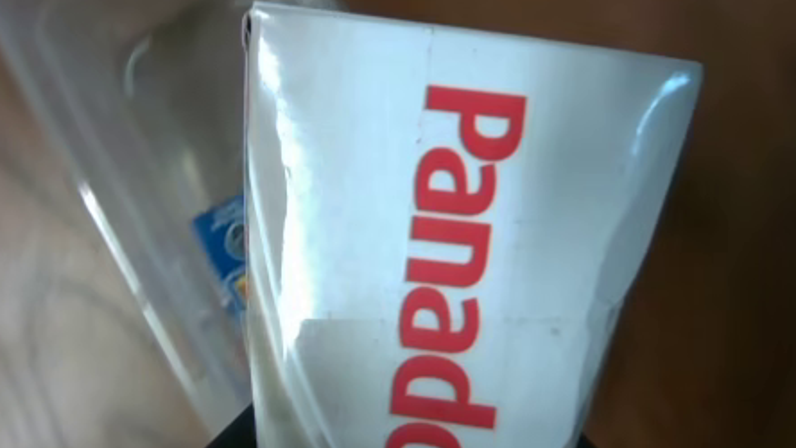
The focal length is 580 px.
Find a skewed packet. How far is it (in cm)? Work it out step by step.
Location: (465, 151)
Edge pixels: (250, 275), (614, 323)
Size in pixels = √((614 − 250)² + (323 − 275)²) = 367 px
True size ≈ 4.0 cm
Depth = focal length × true size ÷ size in pixels = 580 × 4.0 ÷ 367 = 6.3 cm
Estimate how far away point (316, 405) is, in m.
0.066
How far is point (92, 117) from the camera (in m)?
0.337
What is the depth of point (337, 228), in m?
0.063
